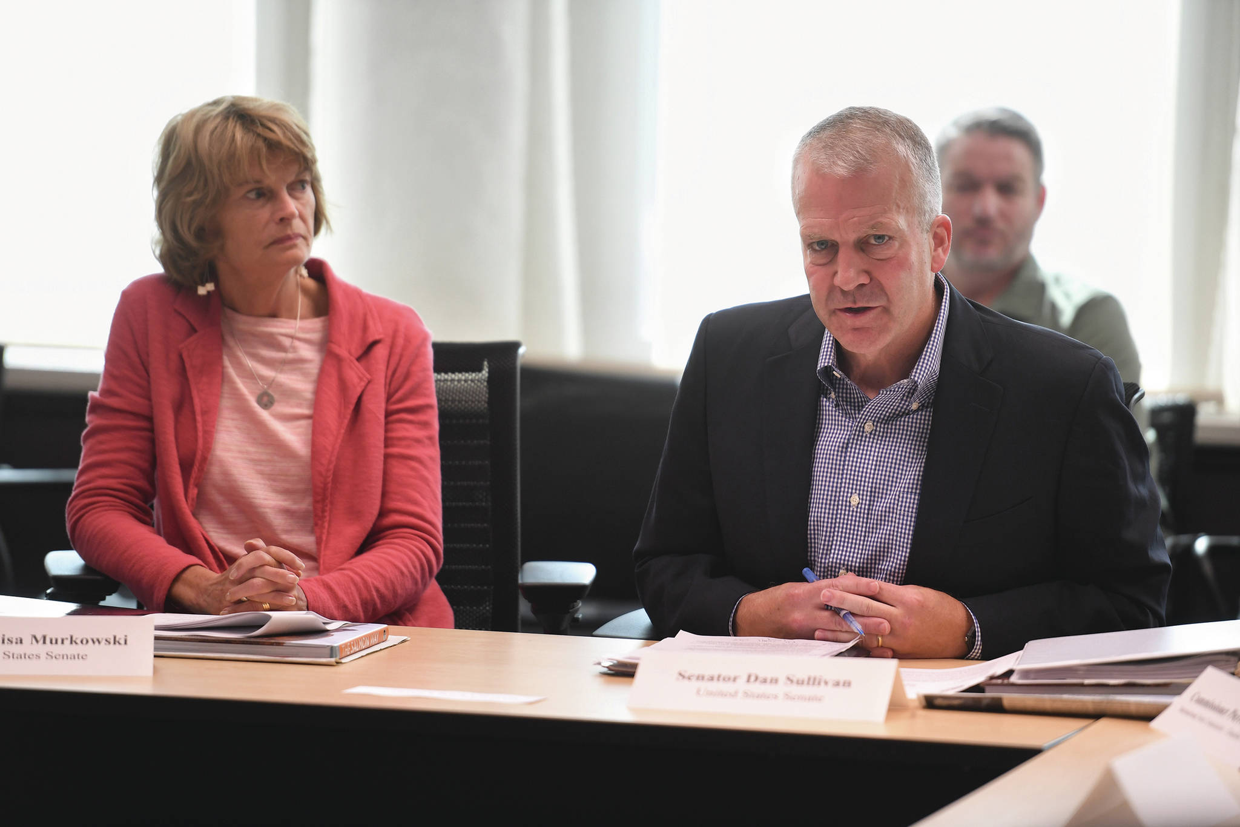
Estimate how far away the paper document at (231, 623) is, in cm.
442.5
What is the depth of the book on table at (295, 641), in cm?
440.6
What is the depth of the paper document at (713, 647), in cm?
432.6
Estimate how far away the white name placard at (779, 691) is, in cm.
419.5
